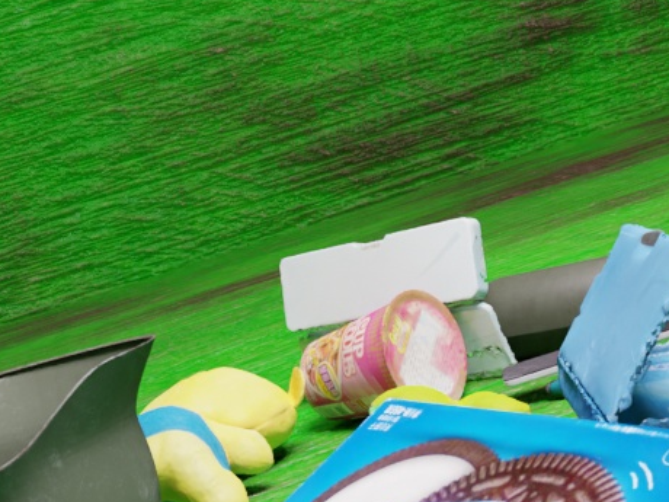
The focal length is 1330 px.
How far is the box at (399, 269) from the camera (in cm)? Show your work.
Endpoints: (283, 309), (493, 309)
Real size ≈ 17.5 cm
Size in the image = 493 - 283 = 210 px
Distance from the camera = focal length × real size / size in the image = 1330 × 17.5 / 210 = 110.8 cm
